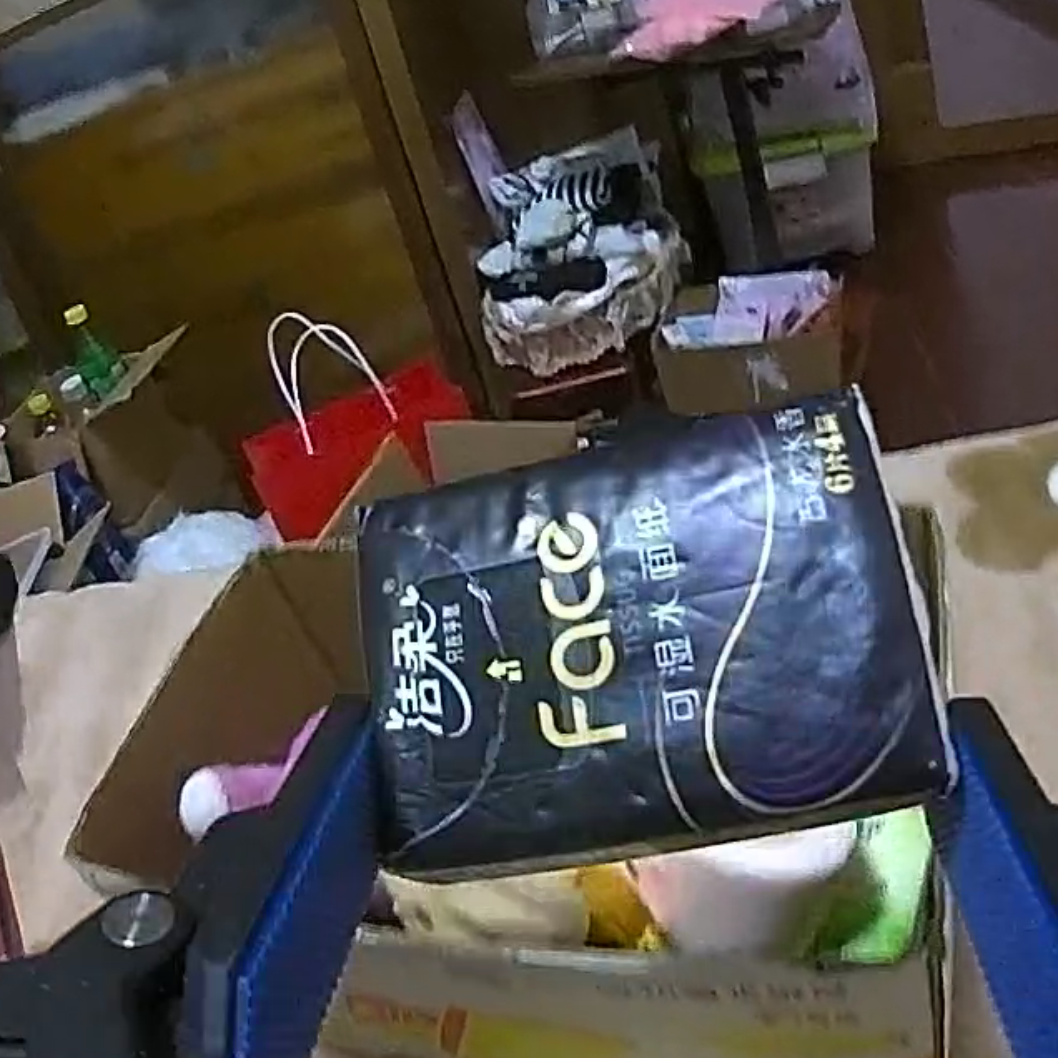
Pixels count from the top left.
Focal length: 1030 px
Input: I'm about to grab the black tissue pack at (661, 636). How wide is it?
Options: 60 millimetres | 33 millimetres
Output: 60 millimetres
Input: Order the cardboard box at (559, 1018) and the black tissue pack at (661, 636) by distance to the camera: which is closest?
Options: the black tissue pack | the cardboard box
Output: the black tissue pack
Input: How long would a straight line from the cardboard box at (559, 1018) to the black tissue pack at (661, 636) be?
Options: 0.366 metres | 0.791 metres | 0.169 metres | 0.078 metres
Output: 0.169 metres
